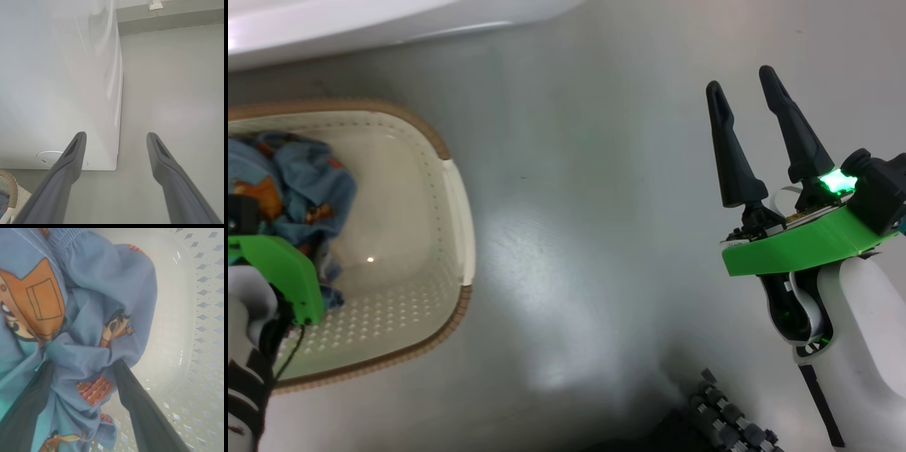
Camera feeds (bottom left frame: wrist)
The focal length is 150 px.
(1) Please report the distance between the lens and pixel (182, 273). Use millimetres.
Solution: Around 170 millimetres.
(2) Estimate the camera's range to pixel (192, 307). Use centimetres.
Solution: Close to 18.6 centimetres.
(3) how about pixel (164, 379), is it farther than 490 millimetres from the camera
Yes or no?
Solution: no
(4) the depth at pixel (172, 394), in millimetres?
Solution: The camera is 217 millimetres from pixel (172, 394).
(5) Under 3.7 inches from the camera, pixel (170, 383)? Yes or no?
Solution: no
